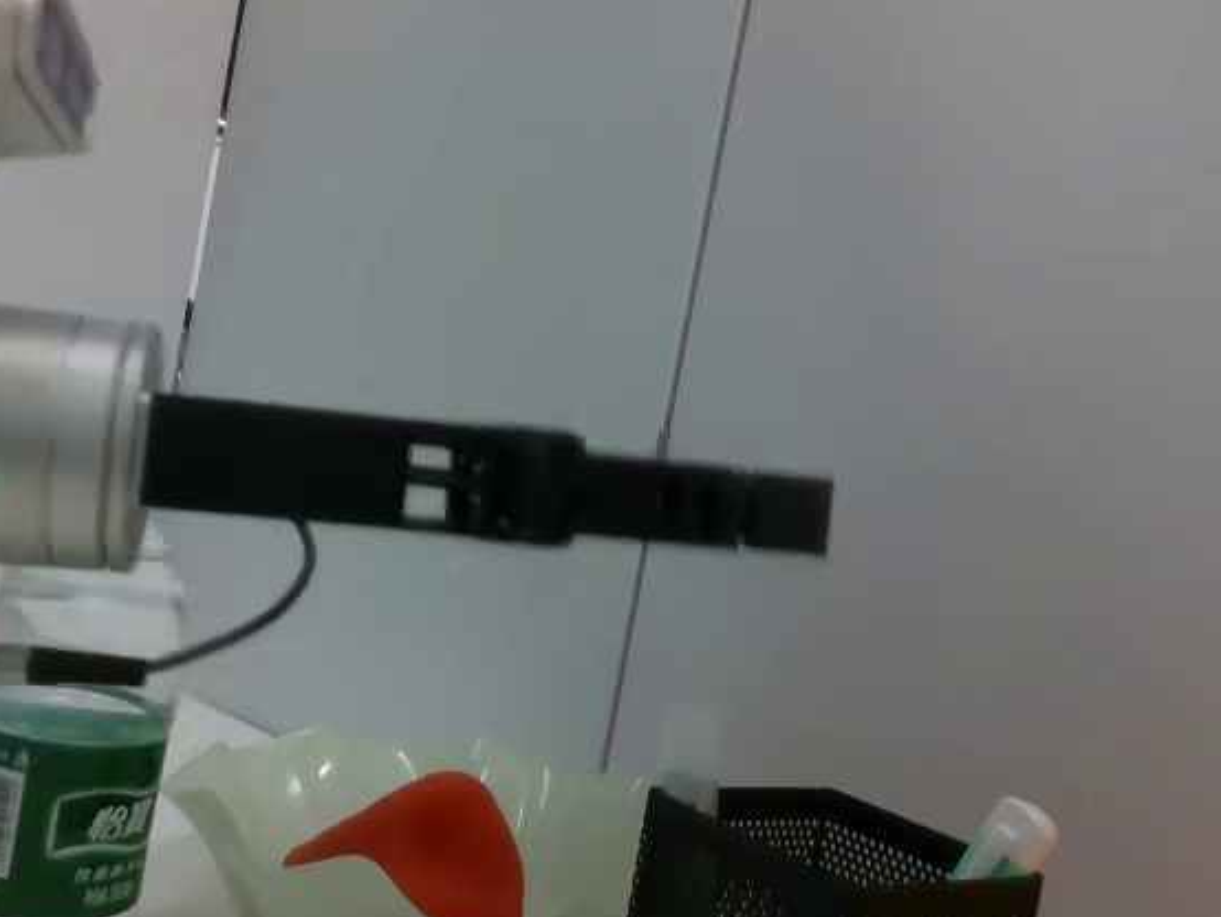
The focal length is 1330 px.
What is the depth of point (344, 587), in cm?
75.6
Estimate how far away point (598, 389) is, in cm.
64.2
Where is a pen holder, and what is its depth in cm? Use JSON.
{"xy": [825, 915], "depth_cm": 29.7}
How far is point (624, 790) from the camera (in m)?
0.572
